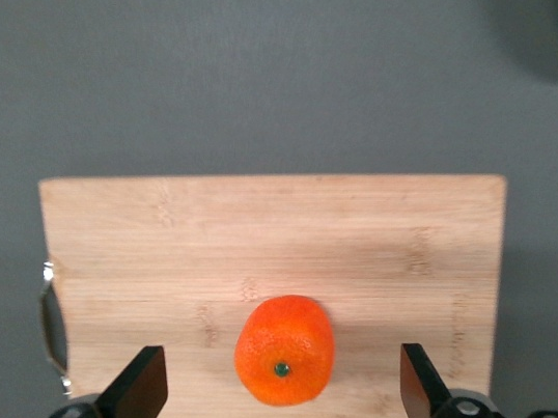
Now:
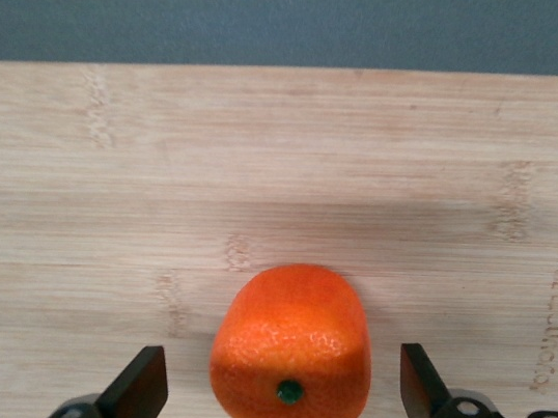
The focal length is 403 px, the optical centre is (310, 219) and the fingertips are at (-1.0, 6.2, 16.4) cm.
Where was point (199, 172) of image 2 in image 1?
[225, 240]
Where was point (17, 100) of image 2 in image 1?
[116, 201]
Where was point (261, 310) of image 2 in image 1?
[264, 322]
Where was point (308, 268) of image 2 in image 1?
[293, 297]
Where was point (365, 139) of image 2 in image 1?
[325, 217]
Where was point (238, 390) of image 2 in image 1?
[251, 371]
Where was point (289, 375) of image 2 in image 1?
[281, 359]
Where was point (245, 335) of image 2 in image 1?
[254, 337]
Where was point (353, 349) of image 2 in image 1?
[318, 343]
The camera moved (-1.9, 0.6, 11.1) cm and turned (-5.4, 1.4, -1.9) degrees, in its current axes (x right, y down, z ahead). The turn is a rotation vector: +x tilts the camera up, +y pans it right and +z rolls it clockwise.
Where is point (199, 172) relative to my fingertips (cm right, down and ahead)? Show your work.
Same point in image 1: (225, 240)
Lens distortion: small
Corrected for the turn = (225, 240) rotated by (5.4, -1.4, 1.9) degrees = (215, 199)
Parallax in y = 199 - 172 = 27 px
Pixels from centre = 199 - 219 = -20 px
Depth = (focal length * move down - pixels from centre * move ahead) / parallax = (403 * 0.6 - (-20) * 11.1) / 27 = (241.8 - (-222)) / 27 = 463.8 / 27 = 17.2 cm
Right of the camera = (x - centre x) * depth / focal length = (199 - 310) * 17.2 / 403 = -4.7 cm
Down from the camera = (y - centre y) * depth / focal length = (172 - 219) * 17.2 / 403 = -2.0 cm
From the fingertips = (right, down, depth) - fingertips = (-4.7, -2.0, 17.2) - (-1.0, 6.2, 16.4) = (-3.7, -8.2, 0.8) cm
Between the fingers? no
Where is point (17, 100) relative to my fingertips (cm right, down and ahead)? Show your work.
Same point in image 1: (116, 201)
Lens distortion: small
Corrected for the turn = (116, 201) rotated by (5.4, -1.4, 1.9) degrees = (103, 155)
Parallax in x = 103 - 17 = 86 px
Pixels from centre = 103 - 310 = -207 px
Depth = (focal length * move right - pixels from centre * move ahead) / parallax = (403 * (-1.9) - (-207) * 11.1) / 86 = (-765.7 - (-2297.7)) / 86 = 1532 / 86 = 17.8 cm
Right of the camera: about -13.1 cm
Down from the camera: about -5.3 cm
From the fingertips = (right, down, depth) - fingertips = (-13.1, -5.3, 17.8) - (-1.0, 6.2, 16.4) = (-12.1, -11.5, 1.4) cm
Between the fingers? no
